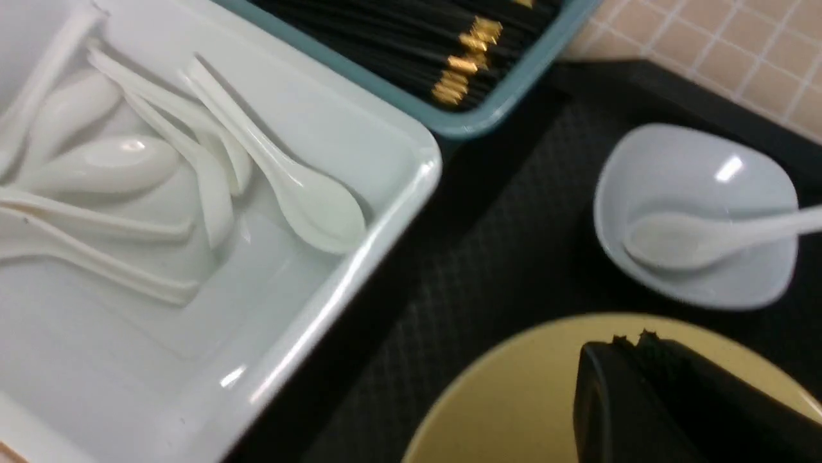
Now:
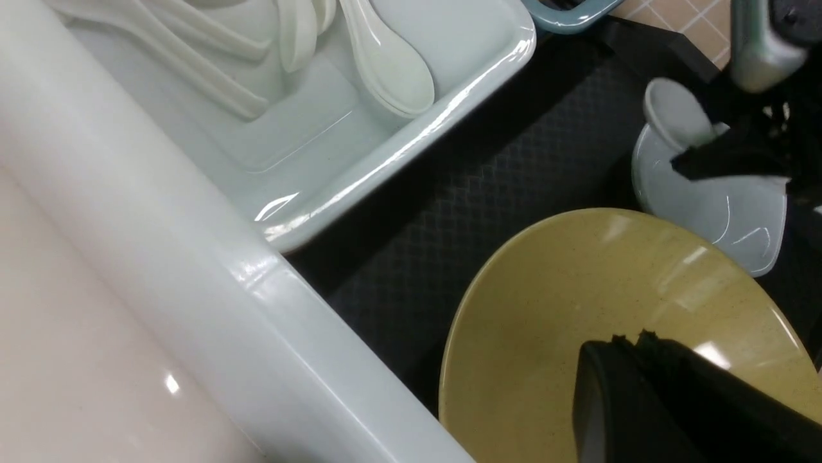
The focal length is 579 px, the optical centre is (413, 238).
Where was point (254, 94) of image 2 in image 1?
[184, 279]
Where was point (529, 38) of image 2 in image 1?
[431, 160]
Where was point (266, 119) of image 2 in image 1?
[203, 299]
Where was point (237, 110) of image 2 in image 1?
[169, 302]
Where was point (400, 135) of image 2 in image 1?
[298, 327]
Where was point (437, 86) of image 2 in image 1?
[367, 212]
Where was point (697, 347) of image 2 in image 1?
hidden
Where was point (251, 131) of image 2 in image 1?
[189, 317]
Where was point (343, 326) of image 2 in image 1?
out of view
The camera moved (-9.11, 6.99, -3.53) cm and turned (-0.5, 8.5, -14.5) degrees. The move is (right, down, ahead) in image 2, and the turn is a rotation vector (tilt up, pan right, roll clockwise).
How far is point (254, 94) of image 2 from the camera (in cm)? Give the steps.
Same point in image 1: (184, 279)
Lens distortion: small
Without the rotation = (184, 279) rotated by (0.5, -8.5, 14.5) degrees = (76, 202)
Shift in x = 76 - 254 = -178 px
Pixels from centre = 76 - 413 = -337 px
Depth = (focal length × move right - pixels from centre × move ahead) / shift = (579 × (-9.11) - (-337) × (-3.53)) / (-178) = (-5274.69 - 1189.61) / (-178) = -6464.3 / (-178) = 36.3 cm
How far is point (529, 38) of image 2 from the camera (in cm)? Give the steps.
Same point in image 1: (431, 160)
Lens distortion: small
Without the rotation = (431, 160) rotated by (0.5, -8.5, 14.5) degrees = (365, 151)
Shift in x = 365 - 529 = -164 px
Pixels from centre = 365 - 413 = -48 px
Depth = (focal length × move right - pixels from centre × move ahead) / shift = (579 × (-9.11) - (-48) × (-3.53)) / (-164) = (-5274.69 - 169.44) / (-164) = -5444.13 / (-164) = 33.2 cm
